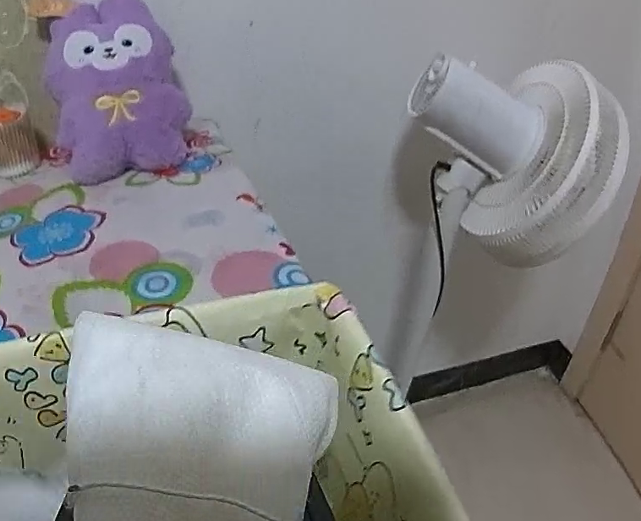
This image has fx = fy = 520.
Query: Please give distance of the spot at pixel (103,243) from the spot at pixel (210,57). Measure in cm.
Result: It comes to 32.5cm.
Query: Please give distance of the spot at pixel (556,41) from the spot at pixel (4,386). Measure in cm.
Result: It comes to 90.6cm.
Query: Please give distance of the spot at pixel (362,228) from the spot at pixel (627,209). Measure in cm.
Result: It comes to 65.4cm.
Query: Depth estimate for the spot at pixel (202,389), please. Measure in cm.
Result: About 10.2cm.
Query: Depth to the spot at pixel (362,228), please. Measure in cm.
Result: Close to 83.5cm.
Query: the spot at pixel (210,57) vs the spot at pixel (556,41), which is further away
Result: Farther: the spot at pixel (556,41)
